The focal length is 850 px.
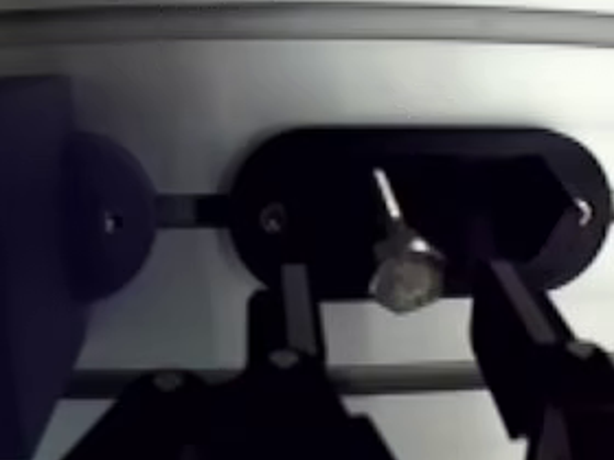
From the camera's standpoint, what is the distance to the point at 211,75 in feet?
0.708

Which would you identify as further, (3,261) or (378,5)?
(378,5)

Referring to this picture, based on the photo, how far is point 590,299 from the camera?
0.238m

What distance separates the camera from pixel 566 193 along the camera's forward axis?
0.213 m

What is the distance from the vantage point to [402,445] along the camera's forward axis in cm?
24.5

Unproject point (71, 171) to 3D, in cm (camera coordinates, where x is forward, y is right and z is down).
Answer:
(20.7, -5.9, -1.5)

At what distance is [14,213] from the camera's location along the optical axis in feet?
0.522

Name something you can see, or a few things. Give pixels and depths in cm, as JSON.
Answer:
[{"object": "black oval holder", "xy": [536, 185], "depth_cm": 21.4}]

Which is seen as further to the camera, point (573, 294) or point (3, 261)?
point (573, 294)

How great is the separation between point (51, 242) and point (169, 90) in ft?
0.174

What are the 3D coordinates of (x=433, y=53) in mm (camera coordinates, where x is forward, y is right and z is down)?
(219, 34, -47)

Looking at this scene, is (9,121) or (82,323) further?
(82,323)

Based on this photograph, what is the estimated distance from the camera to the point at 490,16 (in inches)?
8.80

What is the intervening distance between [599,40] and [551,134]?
0.114 ft

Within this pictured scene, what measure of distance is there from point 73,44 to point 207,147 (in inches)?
1.76

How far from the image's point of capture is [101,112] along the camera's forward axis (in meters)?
0.216

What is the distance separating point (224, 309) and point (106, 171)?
0.051 m

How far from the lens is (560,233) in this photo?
0.219 meters
